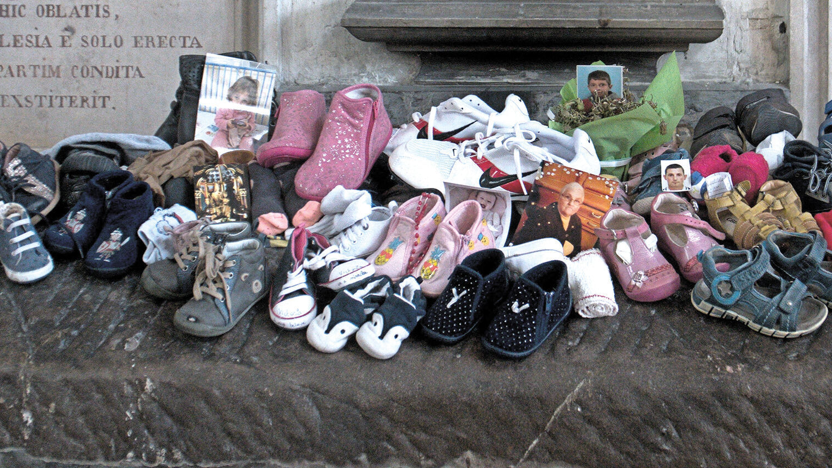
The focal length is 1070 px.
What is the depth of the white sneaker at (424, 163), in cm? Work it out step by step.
Opposite edges: (391, 152), (449, 175)
Actual size across the line of sight: about 14.7 cm
Apparent size = sqrt((449 - 391)^2 + (175 - 152)^2) = 62 px
Depth = focal length * actual size / apparent size = 1070 * 14.7 / 62 = 253.7 cm
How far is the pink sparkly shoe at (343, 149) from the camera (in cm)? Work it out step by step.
Opposite edges: (374, 85), (318, 201)
Actual size across the line of sight: about 31.1 cm
Apparent size = sqrt((374 - 318)^2 + (201 - 85)^2) = 129 px
Depth = focal length * actual size / apparent size = 1070 * 31.1 / 129 = 258.0 cm
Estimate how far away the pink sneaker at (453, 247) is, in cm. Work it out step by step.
Opposite edges: (412, 275), (483, 214)
Actual size across the line of sight: about 19.5 cm
Apparent size = sqrt((483 - 412)^2 + (275 - 214)^2) = 94 px
Depth = focal length * actual size / apparent size = 1070 * 19.5 / 94 = 222.0 cm
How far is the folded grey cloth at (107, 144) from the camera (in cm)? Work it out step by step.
Opposite edges: (44, 150), (168, 149)
Actual size across the line of sight: about 31.7 cm
Apparent size = sqrt((168 - 44)^2 + (150 - 149)^2) = 124 px
Depth = focal length * actual size / apparent size = 1070 * 31.7 / 124 = 273.5 cm
